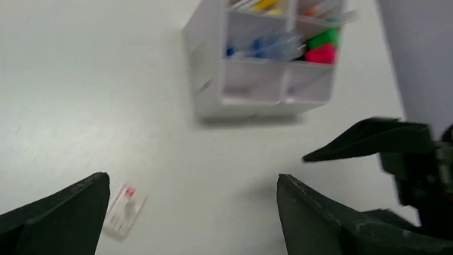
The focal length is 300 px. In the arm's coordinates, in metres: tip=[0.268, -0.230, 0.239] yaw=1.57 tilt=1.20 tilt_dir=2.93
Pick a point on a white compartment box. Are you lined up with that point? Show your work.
White compartment box: at (233, 87)
Where the gripper would land, going straight down: (105, 206)
Offset right in the picture ≈ 0.165 m
Offset up in the picture ≈ 0.176 m
Picture right, in the arm's axes = (cos(yaw), sin(yaw)) = (cos(1.57), sin(1.57)) = (0.001, 1.000)
Picture up, in the arm's axes = (-sin(yaw), cos(yaw)) = (-1.000, 0.001)
Move = offset right × picture right + offset up × picture up = 0.165 × (0.001, 1.000) + 0.176 × (-1.000, 0.001) = (-0.176, 0.165) m
Goal = tip + move = (0.268, -0.230) + (-0.176, 0.165) = (0.092, -0.065) m
Distance to move = √((-0.176)² + 0.165²) = 0.241 m
Lined up (within 0.02 m)? 0.241 ≥ 0.02, so no
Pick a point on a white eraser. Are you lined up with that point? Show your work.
White eraser: at (124, 212)
Where the gripper would land, going straight down: (105, 206)
Offset right in the picture ≈ 0.019 m
Offset up in the picture ≈ -0.007 m
Picture right, in the arm's axes = (cos(yaw), sin(yaw)) = (cos(1.57), sin(1.57)) = (0.001, 1.000)
Picture up, in the arm's axes = (-sin(yaw), cos(yaw)) = (-1.000, 0.001)
Move = offset right × picture right + offset up × picture up = 0.019 × (0.001, 1.000) + (-0.007) × (-1.000, 0.001) = (0.007, 0.019) m
Goal = tip + move = (0.268, -0.230) + (0.007, 0.019) = (0.275, -0.211) m
Distance to move = √(0.007² + 0.019²) = 0.02025 m
Lined up (within 0.02 m)? 0.02025 ≥ 0.02, so no
